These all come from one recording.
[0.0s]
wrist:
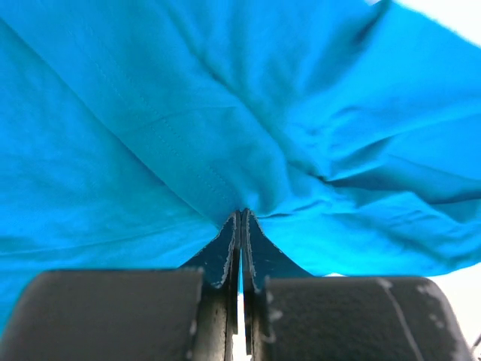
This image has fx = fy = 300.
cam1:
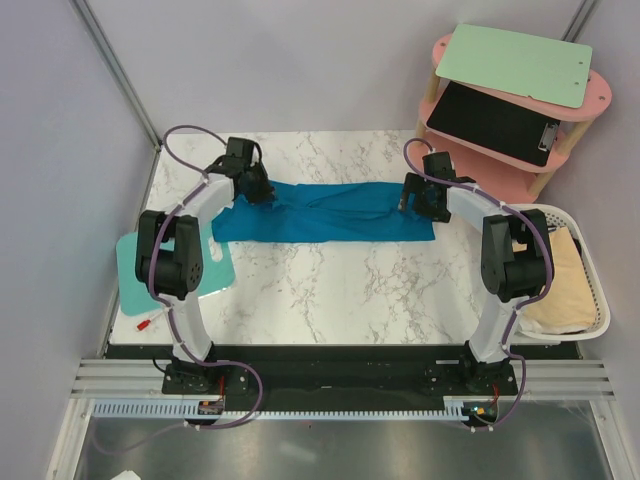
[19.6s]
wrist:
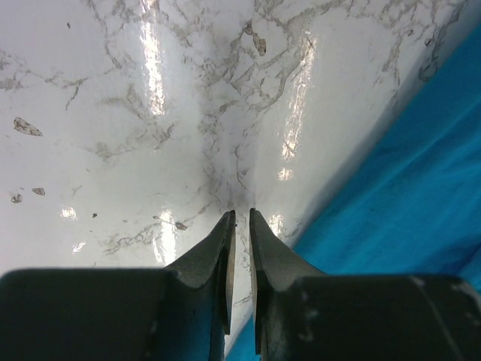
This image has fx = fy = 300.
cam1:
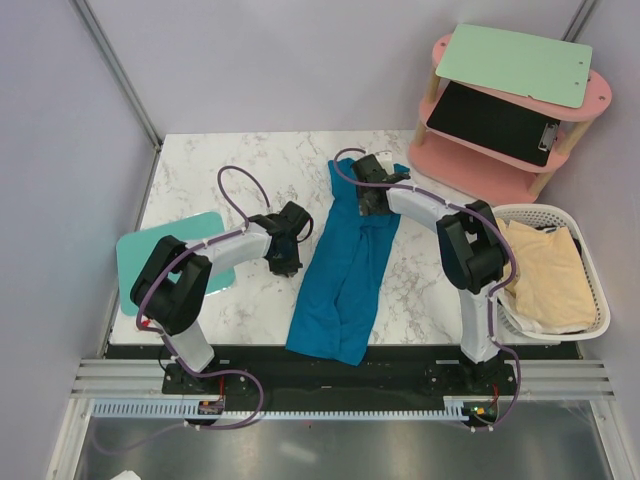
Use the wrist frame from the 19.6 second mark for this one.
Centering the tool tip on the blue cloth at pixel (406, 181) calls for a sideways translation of 80 mm to the right.
